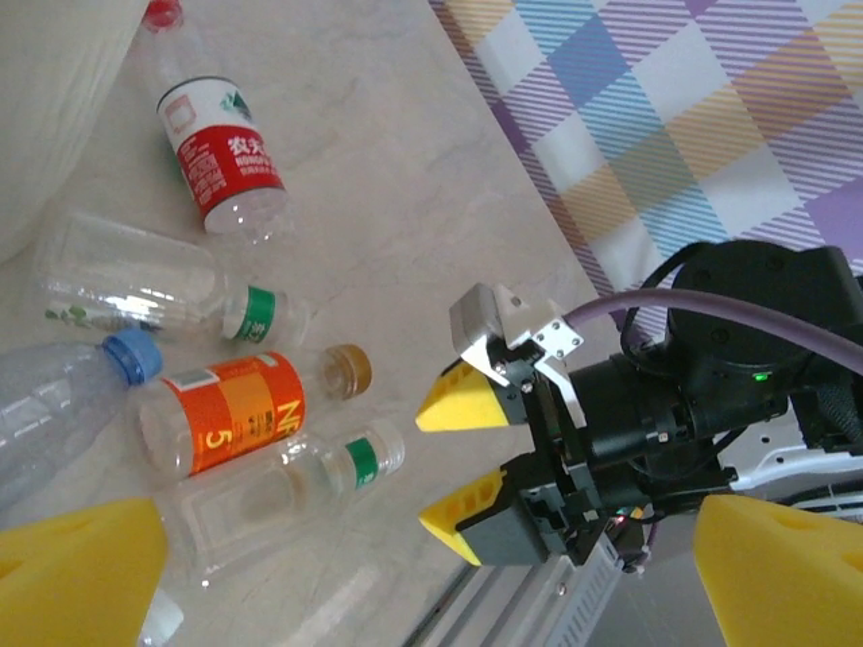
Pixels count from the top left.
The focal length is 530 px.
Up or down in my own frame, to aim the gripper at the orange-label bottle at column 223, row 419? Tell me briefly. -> It's down in the gripper's frame.
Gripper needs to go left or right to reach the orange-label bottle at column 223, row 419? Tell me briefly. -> Left, no doubt.
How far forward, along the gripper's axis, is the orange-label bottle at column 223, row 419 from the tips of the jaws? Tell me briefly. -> That'd be 6.7 inches.
